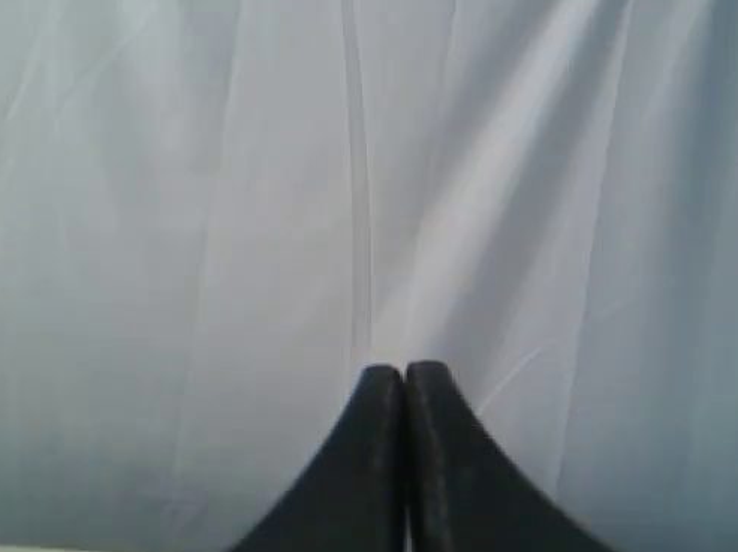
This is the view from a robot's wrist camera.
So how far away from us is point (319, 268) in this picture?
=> 0.522 metres
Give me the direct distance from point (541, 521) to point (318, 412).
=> 0.469 metres
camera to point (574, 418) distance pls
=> 0.545 metres
